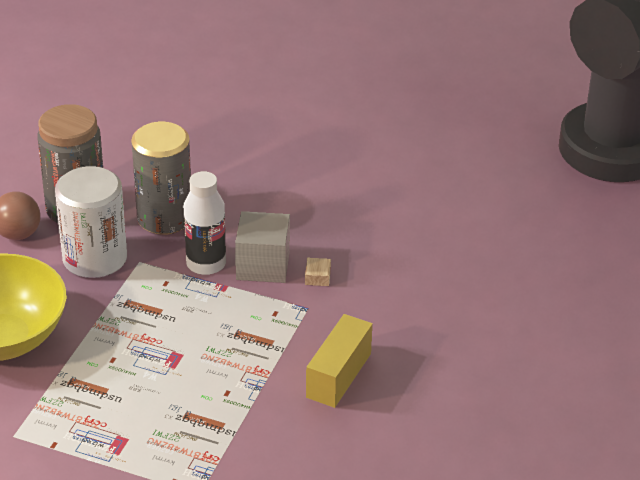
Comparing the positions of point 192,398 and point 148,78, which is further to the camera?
point 148,78

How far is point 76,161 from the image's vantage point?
1.921 metres

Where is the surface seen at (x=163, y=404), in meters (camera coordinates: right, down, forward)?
(-0.164, 0.173, 1.766)

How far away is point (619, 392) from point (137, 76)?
806 mm

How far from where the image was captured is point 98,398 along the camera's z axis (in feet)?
5.812

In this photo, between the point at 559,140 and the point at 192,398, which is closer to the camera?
the point at 192,398

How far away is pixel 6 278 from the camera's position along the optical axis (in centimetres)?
187.2

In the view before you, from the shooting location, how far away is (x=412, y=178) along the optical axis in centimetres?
206.9

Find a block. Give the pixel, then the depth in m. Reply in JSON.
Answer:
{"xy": [338, 360], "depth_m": 1.757}

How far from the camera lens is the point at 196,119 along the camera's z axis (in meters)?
2.157

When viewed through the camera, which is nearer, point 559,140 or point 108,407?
point 108,407

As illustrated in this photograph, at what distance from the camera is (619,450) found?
1.726m

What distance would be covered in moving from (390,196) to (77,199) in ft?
1.314

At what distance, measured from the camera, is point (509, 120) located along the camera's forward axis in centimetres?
216.6

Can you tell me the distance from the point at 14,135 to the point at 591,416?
0.825 metres

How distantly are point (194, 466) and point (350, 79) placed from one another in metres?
0.711

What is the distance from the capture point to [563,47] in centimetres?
229.8

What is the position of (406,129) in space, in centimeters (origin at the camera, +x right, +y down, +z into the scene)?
(11.0, -14.1, 214.7)
